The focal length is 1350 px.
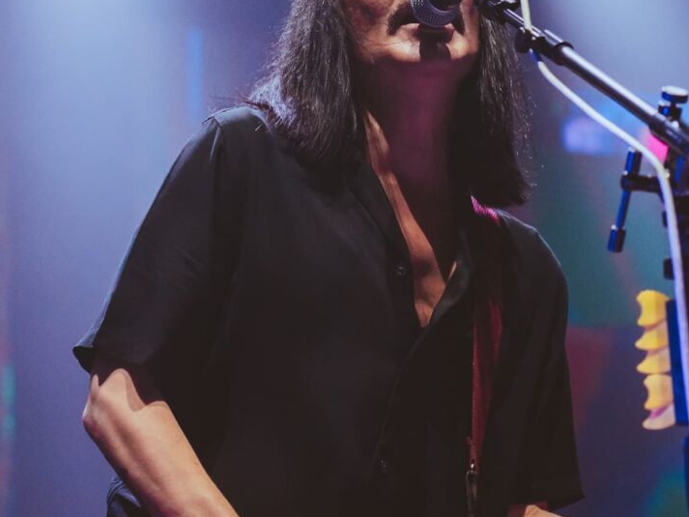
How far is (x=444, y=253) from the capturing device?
2.73m

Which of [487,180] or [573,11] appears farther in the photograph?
[573,11]

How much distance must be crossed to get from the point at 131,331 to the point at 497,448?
29.4 inches

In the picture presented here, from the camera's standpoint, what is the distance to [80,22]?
629cm

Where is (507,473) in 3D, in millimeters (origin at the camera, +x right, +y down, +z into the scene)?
(318, 418, 2596)

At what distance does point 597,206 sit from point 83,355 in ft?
14.8

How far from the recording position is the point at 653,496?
6.15 m

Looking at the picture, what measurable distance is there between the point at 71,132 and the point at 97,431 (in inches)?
154

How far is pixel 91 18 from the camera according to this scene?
20.7ft

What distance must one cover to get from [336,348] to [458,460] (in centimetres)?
32

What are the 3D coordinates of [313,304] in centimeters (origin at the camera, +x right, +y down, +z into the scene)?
(-5, 8, 245)

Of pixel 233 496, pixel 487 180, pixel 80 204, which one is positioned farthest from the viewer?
pixel 80 204

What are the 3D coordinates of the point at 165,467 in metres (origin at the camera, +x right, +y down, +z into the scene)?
(-0.29, 0.34, 2.25)

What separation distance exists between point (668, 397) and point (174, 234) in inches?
36.1

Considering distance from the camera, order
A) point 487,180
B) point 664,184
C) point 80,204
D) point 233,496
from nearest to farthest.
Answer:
point 664,184, point 233,496, point 487,180, point 80,204

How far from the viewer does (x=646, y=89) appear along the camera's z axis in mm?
7029

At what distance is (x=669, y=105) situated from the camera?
195 cm

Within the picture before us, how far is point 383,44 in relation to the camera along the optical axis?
2.73 meters

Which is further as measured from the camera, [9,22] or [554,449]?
[9,22]

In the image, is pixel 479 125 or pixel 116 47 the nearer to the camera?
pixel 479 125

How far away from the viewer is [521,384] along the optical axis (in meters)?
2.68

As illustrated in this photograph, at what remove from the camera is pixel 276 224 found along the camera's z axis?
251 cm

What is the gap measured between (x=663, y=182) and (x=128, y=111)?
459cm
